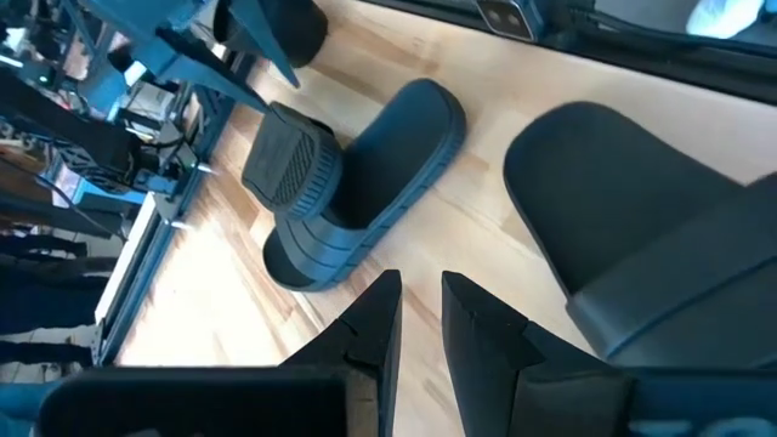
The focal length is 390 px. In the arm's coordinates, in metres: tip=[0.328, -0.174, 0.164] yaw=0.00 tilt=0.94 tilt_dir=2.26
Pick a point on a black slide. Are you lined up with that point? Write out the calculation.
Black slide: at (403, 151)
Spot straight below the gripper: (600, 322)
Offset right in the image ~ -0.121 m
Offset up in the image ~ 0.144 m
Image right, in the arm's axes = (cos(yaw), sin(yaw)) = (cos(0.00), sin(0.00)) = (1.000, 0.000)
Image up, in the arm's axes = (-sin(yaw), cos(yaw)) = (0.000, 1.000)
Move = offset right * image right + offset up * image up = -0.121 * (1.000, 0.000) + 0.144 * (0.000, 1.000) = (-0.121, 0.144) m
Goal = tip + move = (0.328, -0.174) + (-0.121, 0.144) = (0.207, -0.030) m
Distance to move = sqrt((-0.121)**2 + 0.144**2) = 0.188 m
Lined up (within 0.02 m)? 0.188 >= 0.02, so no
